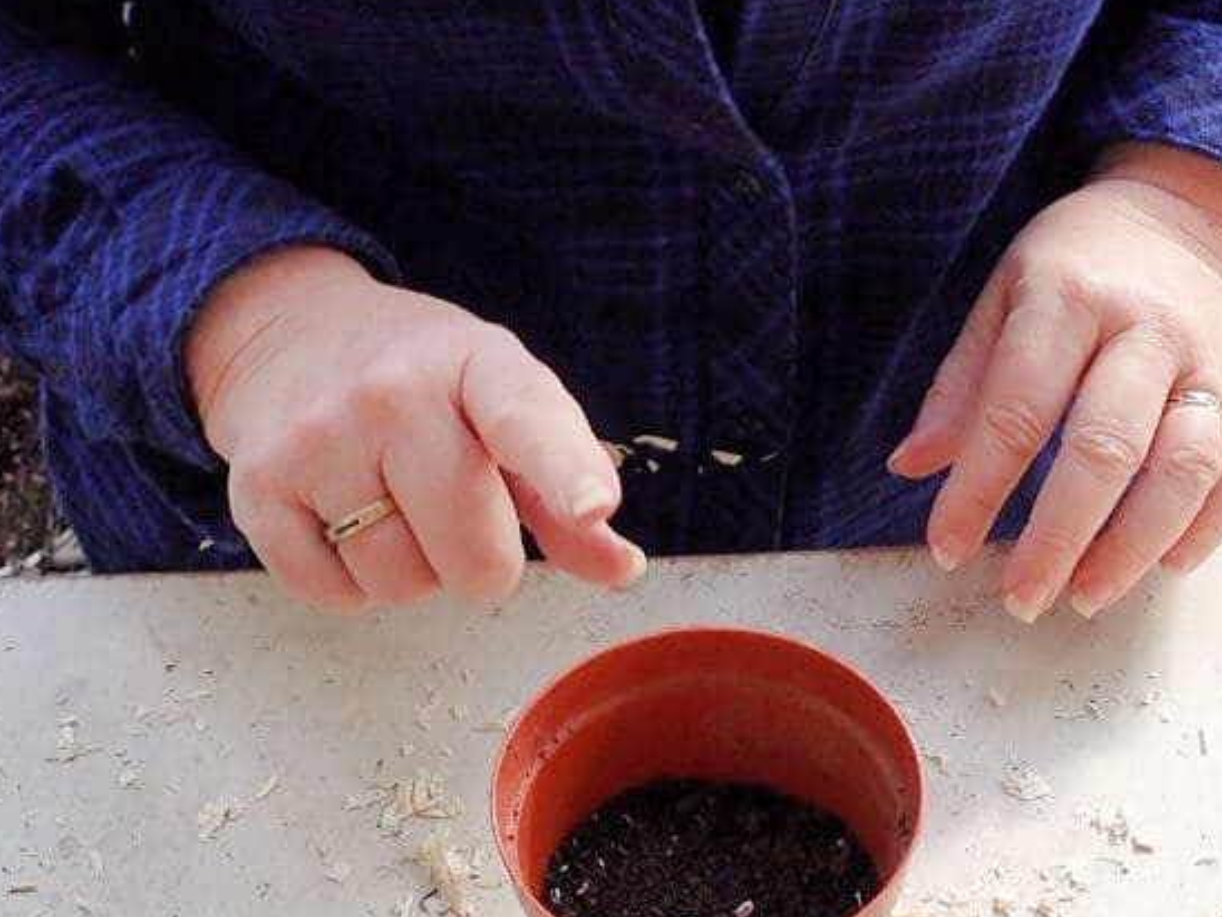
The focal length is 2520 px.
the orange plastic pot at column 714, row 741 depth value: 78 cm
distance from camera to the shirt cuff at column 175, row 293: 82 cm
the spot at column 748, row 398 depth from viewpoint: 95 cm
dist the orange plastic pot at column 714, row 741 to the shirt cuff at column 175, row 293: 23 cm
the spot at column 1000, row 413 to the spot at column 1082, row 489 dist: 4 cm
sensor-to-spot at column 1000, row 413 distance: 85 cm
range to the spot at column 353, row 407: 77 cm
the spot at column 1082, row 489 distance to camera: 83 cm
